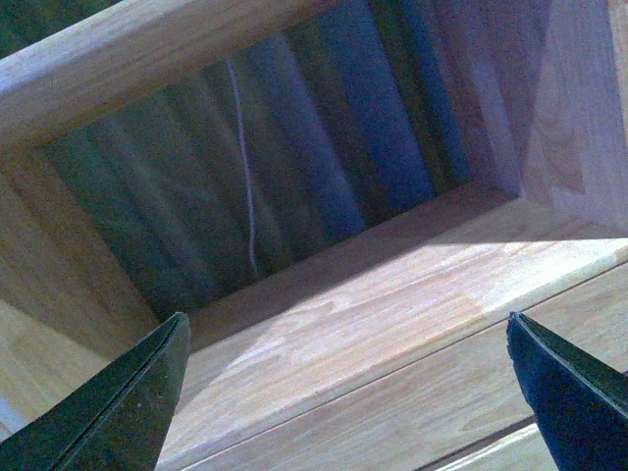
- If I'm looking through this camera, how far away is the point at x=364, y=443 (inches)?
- 15.8 inches
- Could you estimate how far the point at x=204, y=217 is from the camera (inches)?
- 27.8 inches
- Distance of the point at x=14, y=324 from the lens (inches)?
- 14.6 inches
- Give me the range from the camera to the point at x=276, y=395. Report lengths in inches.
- 15.6 inches
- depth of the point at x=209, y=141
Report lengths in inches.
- 26.2 inches
